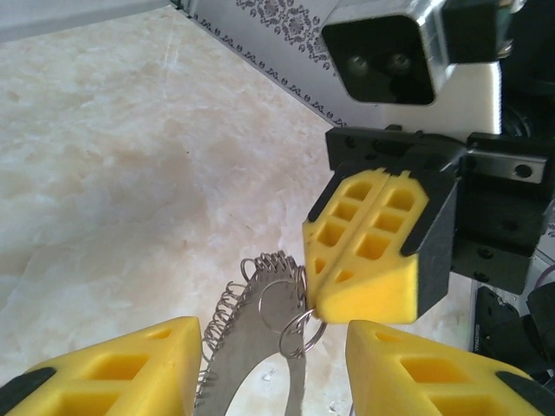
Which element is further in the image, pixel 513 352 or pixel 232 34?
pixel 232 34

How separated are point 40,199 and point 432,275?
347mm

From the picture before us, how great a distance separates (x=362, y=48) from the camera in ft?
0.42

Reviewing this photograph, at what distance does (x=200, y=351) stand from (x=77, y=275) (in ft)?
0.84

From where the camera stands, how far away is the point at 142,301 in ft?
1.02

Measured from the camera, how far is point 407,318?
0.420ft

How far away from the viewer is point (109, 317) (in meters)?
0.29

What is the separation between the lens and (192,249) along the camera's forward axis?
36.2 cm

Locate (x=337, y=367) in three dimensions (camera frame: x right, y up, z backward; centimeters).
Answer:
(6.8, -16.2, -35.1)

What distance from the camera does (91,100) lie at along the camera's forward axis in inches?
16.69

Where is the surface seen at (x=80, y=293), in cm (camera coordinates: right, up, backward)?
(-16.6, -7.1, -29.3)

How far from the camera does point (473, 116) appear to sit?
14.7 centimetres

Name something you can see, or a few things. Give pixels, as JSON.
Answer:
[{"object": "grey band", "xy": [247, 355]}]

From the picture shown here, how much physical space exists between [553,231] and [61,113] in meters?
0.82

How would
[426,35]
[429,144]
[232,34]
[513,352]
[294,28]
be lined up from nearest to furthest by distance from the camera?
[426,35] → [429,144] → [513,352] → [294,28] → [232,34]

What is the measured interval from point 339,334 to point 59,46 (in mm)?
516

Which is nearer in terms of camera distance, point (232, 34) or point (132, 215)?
point (132, 215)

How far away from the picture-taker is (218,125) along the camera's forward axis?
1.624 feet
